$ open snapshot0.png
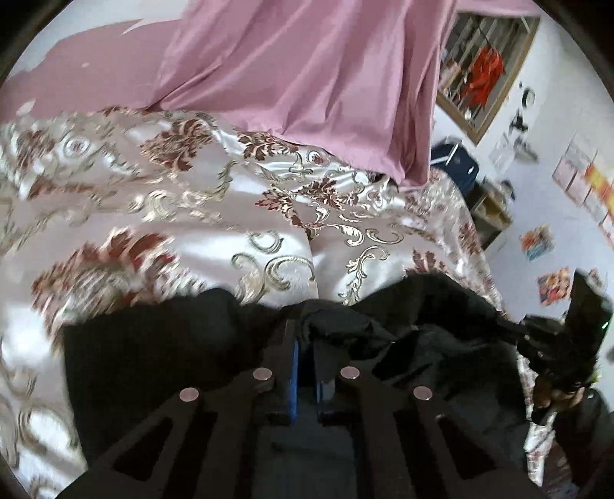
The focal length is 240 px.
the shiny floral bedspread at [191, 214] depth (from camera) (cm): 24.3
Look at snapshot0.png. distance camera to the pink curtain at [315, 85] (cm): 63.3
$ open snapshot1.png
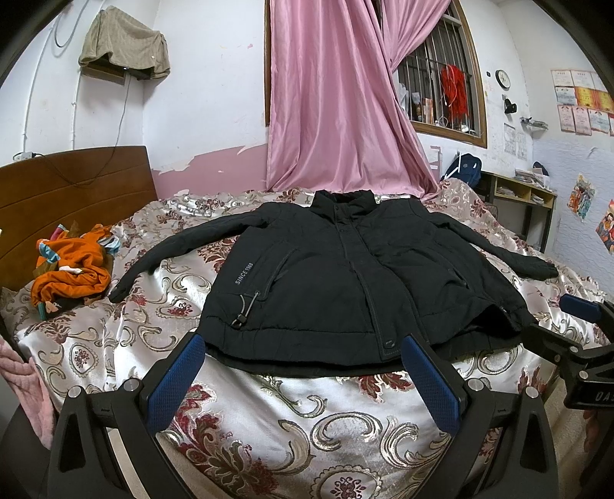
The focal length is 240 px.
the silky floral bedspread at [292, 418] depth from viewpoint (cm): 21.4
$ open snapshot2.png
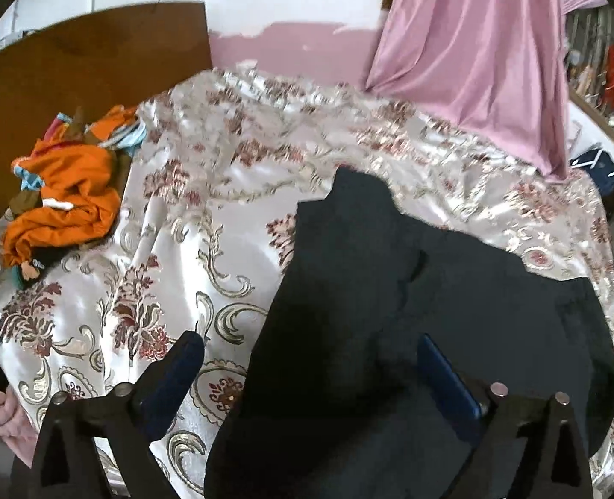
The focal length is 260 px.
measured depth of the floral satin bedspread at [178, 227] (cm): 31.5
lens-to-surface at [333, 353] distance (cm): 13.9
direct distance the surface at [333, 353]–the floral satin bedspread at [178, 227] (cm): 26.7
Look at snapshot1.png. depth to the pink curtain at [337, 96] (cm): 117.2
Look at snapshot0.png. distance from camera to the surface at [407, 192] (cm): 86.3
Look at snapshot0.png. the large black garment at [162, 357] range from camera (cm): 11.2
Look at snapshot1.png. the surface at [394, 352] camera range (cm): 24.0
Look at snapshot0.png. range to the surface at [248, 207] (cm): 30.5
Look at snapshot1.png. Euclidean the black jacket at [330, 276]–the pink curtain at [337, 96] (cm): 137.0
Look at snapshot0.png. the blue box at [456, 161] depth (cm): 96.5
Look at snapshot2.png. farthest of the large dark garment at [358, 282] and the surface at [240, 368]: surface at [240, 368]
